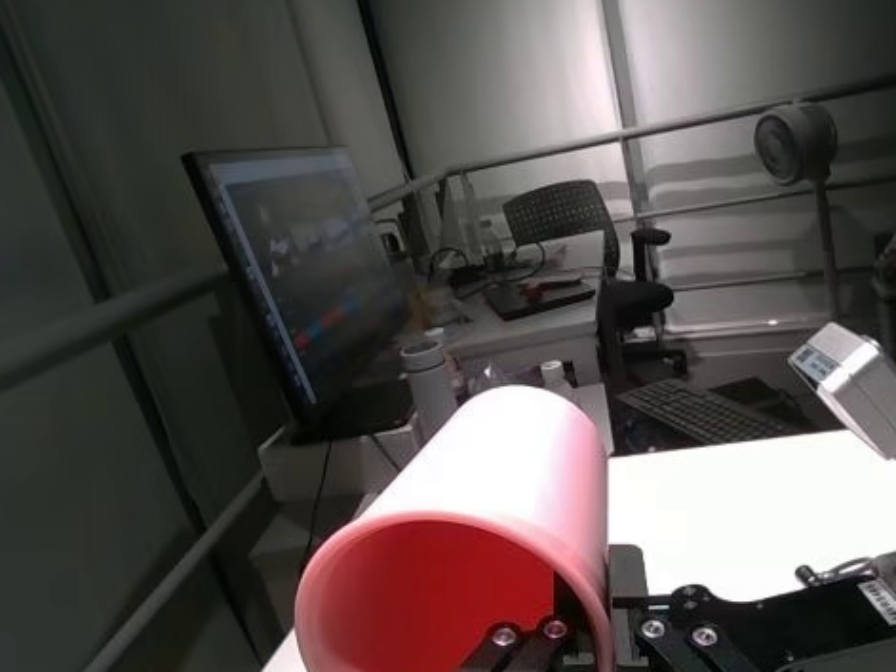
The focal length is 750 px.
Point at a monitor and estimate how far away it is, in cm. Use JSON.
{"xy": [288, 214], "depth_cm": 109.3}
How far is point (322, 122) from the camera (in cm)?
232.8
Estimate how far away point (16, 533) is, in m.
0.960
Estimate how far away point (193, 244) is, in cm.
148.8
